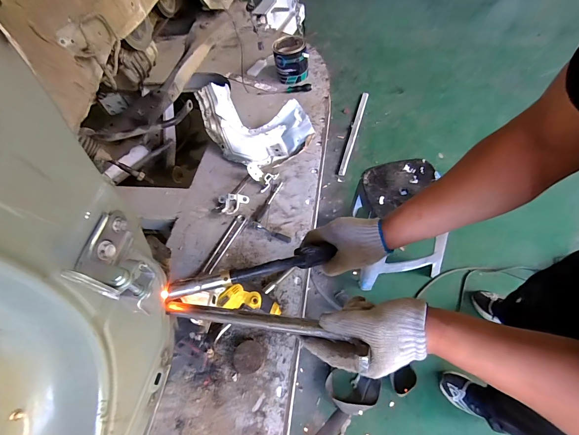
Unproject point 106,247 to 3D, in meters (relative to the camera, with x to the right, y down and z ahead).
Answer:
(-0.185, 0.031, 0.304)

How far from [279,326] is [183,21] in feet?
3.923

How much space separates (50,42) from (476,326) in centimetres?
82.9

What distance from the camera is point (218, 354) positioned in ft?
2.653

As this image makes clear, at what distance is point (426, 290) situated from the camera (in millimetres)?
1322

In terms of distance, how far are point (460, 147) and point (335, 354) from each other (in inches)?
71.36

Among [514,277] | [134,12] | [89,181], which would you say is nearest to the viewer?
[89,181]

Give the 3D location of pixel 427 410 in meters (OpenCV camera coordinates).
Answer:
(0.518, 0.725, 1.130)

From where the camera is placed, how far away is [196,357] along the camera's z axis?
31.65 inches

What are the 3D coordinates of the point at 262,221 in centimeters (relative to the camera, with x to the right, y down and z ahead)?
(-9.2, 1.4, 102.7)

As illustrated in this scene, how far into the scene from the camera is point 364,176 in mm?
1154

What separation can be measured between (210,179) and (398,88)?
1.711 m

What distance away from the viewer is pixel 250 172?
1120 millimetres

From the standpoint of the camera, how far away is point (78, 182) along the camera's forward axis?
0.926ft

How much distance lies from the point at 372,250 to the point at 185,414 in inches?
25.47

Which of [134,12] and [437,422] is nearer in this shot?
[134,12]

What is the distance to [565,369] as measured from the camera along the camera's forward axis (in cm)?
31.1

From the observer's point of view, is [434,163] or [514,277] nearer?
[514,277]

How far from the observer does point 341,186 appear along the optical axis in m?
1.703

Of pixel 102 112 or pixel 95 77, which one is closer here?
pixel 95 77

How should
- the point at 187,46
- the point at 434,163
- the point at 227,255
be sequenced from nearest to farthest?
the point at 227,255
the point at 187,46
the point at 434,163

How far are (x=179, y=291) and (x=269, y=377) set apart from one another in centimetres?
45.7

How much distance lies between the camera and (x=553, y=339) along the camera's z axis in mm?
337
